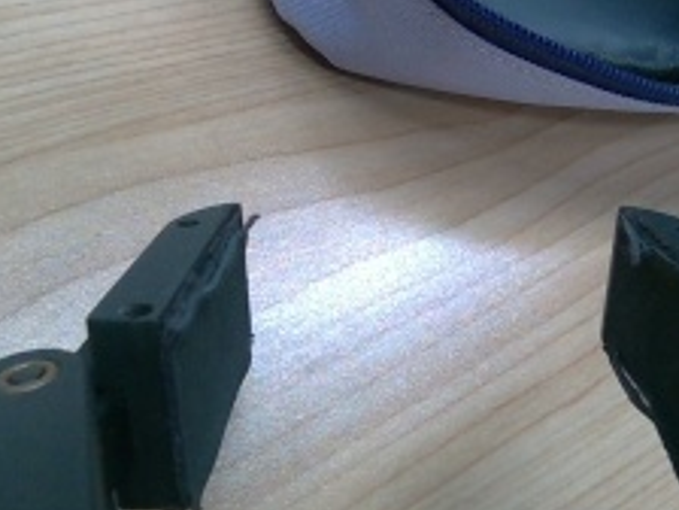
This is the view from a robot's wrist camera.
Please verify whether the lens is less than 20 centimetres from the spot at pixel (x=531, y=411).
yes
Please verify whether the lens is less than 20 centimetres from the spot at pixel (x=122, y=432).
yes
Please verify whether the lens is less than 5 centimetres from the spot at pixel (x=4, y=116).
no
Please verify whether the lens is less than 20 centimetres from the spot at pixel (x=619, y=411).
yes
